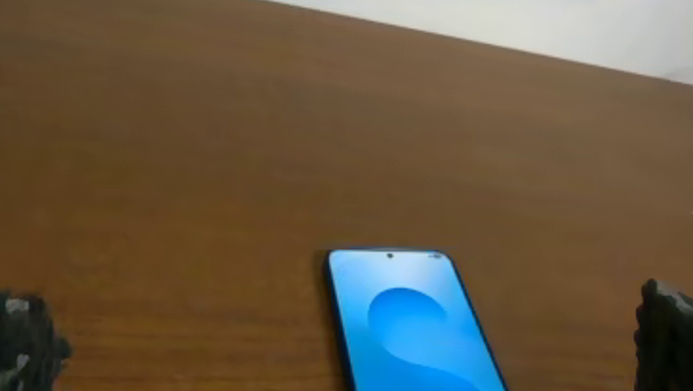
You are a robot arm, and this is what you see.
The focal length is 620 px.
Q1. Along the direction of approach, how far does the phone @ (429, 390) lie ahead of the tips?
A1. Approx. 12.4cm.

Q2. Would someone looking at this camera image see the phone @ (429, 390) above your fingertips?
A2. No.

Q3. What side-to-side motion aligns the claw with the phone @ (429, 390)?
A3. Right by 3.6cm.

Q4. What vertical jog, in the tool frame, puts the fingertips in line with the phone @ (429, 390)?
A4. Down by 16.7cm.

